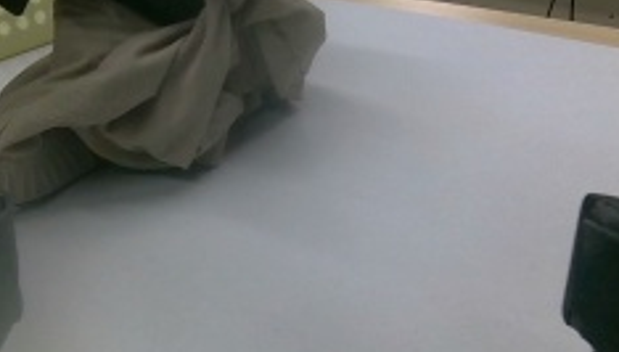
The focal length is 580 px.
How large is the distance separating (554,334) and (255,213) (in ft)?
0.39

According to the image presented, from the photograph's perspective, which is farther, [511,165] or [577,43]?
[577,43]

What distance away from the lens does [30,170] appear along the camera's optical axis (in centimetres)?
24.0

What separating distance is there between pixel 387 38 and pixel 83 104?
0.25m

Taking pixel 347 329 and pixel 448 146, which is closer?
pixel 347 329

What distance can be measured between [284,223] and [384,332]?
0.07 metres

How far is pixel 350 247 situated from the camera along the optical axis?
226 millimetres

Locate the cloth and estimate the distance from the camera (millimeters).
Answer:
(165, 56), 223 millimeters

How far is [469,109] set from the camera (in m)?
0.32

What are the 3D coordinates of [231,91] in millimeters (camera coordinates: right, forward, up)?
(-36, 264, 39)

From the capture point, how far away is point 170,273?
8.36 inches

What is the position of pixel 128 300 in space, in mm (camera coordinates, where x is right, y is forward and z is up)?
(-65, 201, -45)

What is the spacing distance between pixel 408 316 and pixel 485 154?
11.3cm

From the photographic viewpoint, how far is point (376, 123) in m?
0.31

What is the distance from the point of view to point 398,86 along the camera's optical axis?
13.61 inches

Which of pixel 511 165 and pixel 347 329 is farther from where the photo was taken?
pixel 511 165

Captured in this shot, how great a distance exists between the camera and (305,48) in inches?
10.51

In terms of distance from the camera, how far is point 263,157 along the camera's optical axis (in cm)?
28.2
